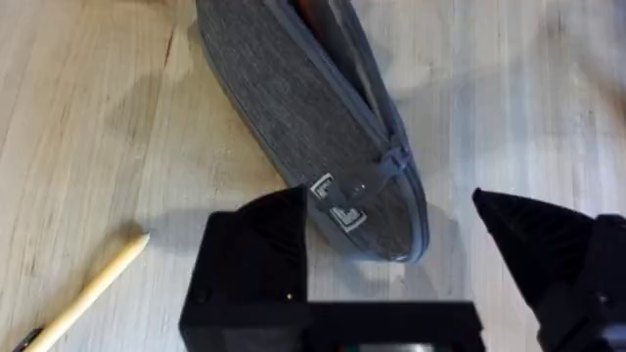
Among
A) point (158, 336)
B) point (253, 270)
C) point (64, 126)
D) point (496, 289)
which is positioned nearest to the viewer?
point (253, 270)

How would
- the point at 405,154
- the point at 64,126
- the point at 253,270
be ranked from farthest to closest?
the point at 64,126, the point at 405,154, the point at 253,270

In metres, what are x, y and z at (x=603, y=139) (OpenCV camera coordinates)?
(0.260, -0.036, 0.316)

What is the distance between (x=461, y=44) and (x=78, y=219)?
334 mm

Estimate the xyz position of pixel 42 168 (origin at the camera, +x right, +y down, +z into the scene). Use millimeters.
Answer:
(-184, -8, 245)

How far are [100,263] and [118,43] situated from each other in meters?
0.163

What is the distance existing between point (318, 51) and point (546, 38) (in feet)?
0.893

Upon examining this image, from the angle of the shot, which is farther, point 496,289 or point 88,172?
point 496,289

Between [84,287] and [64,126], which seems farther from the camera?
[64,126]

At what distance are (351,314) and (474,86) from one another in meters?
0.278

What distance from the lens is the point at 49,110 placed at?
254 millimetres

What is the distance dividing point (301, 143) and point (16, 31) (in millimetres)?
234

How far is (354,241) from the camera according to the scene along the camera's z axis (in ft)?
0.765

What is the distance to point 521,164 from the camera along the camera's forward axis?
299 millimetres

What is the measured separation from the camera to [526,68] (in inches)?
12.62

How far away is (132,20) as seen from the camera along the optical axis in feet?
0.910

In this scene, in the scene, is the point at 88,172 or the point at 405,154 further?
the point at 88,172

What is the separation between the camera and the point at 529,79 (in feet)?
1.044

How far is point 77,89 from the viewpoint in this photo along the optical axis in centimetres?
26.0

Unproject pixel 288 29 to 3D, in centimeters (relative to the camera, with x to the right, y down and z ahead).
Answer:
(-1.1, -7.6, 18.1)

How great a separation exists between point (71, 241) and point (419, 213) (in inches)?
8.81

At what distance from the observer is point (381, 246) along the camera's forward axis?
0.728ft

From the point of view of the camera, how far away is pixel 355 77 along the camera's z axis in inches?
7.25
